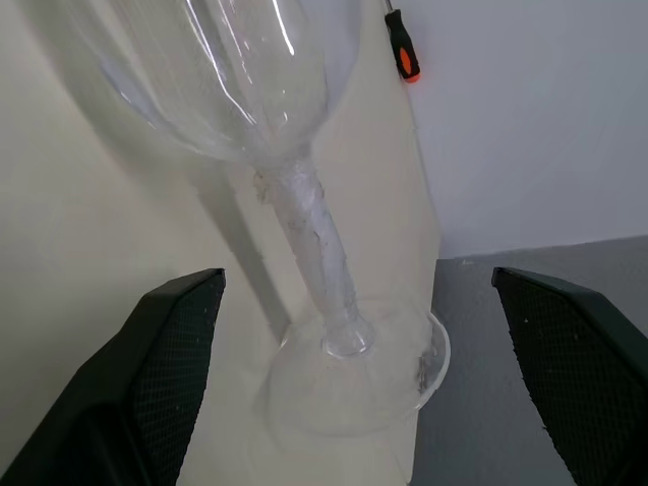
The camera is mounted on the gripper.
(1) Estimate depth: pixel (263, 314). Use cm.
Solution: 15.0 centimeters
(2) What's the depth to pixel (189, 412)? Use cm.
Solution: 7.8 centimeters
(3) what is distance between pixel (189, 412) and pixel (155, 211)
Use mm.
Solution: 53 millimeters
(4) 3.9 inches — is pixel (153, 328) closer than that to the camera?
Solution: Yes
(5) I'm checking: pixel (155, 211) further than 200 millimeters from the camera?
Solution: No
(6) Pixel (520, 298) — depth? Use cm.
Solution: 9.1 centimeters
